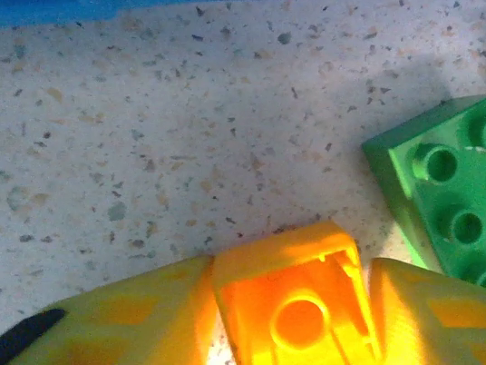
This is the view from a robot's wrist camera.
<question>In standard image coordinates, where y grows downward, which of the green lego at column 470, row 202 or the yellow-orange lego at column 293, row 297 has the larger y value? Format: JSON</question>
<answer>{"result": "the yellow-orange lego"}</answer>
<question>If a tool sweeps the yellow-orange lego at column 293, row 297 leftward in the camera image, does the yellow-orange lego at column 293, row 297 get closer to the green lego at column 470, row 202? Format: JSON</question>
<answer>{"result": "no"}</answer>
<question>With y measured upward from the image's bottom edge, which of the yellow-orange lego at column 293, row 297 or the green lego at column 470, row 202 comes first when sorting by y ascending? Format: JSON</question>
<answer>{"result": "the yellow-orange lego"}</answer>
